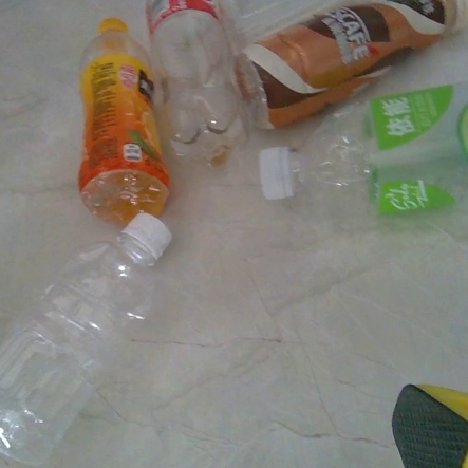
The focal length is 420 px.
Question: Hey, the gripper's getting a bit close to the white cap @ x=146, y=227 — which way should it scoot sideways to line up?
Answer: Left.

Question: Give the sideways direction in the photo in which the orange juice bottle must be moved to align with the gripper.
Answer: Right.

